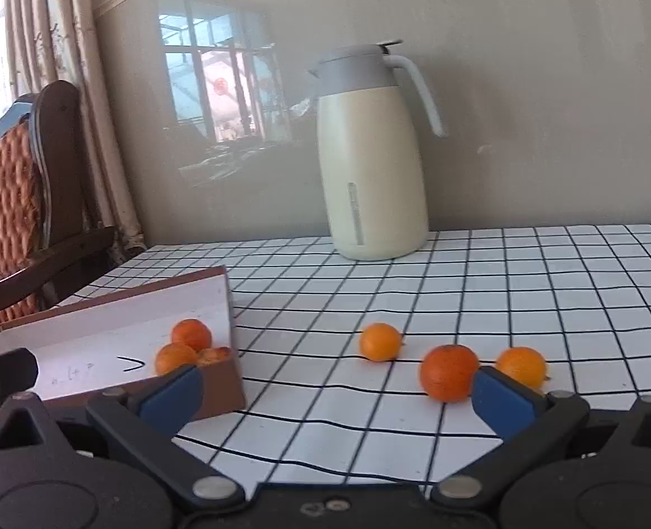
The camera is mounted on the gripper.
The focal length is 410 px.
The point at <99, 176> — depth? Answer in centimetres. Approximately 78 cm.
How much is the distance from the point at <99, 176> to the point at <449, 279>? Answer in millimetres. I get 734 mm.
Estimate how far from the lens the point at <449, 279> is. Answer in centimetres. About 45 cm.
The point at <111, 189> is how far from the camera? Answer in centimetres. Around 79 cm.
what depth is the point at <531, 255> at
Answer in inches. The depth is 18 in.
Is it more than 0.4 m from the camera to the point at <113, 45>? yep
